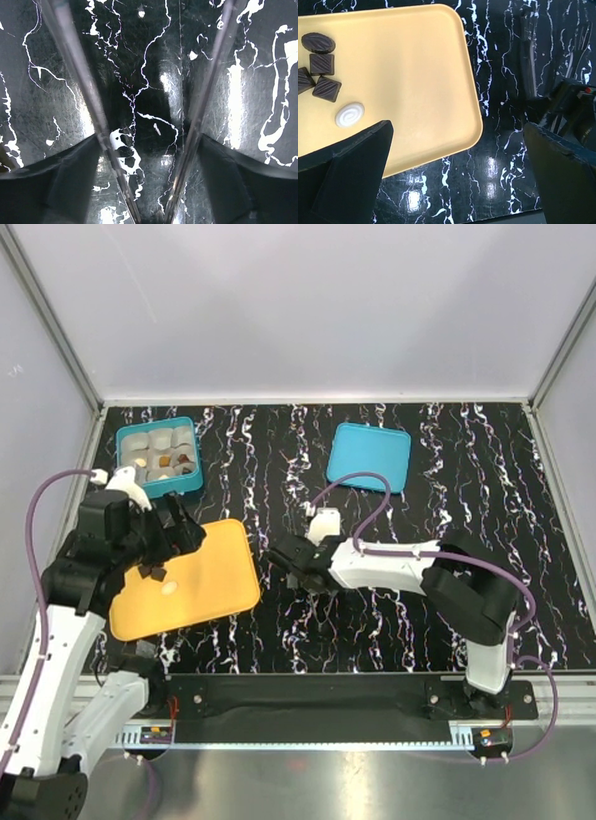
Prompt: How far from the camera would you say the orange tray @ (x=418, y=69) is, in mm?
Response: 339 millimetres

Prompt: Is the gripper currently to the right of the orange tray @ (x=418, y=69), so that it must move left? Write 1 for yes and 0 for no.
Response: 1

